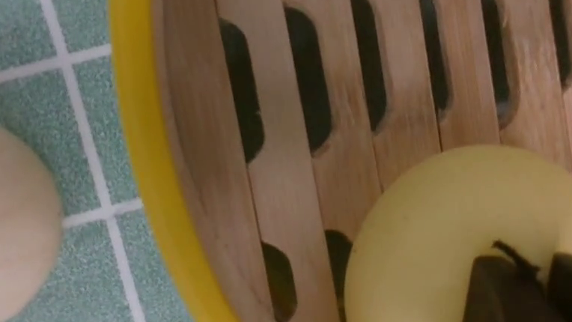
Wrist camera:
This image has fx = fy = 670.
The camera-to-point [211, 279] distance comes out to 4.0 inches.
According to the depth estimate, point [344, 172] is 5.8 inches from the camera.
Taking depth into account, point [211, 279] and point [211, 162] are 1.8 inches apart.
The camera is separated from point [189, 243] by 3.9 inches.
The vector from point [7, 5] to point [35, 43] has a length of 0.4 inches.
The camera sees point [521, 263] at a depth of 4.4 inches.
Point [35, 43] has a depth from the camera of 6.6 inches.
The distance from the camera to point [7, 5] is 6.5 inches.
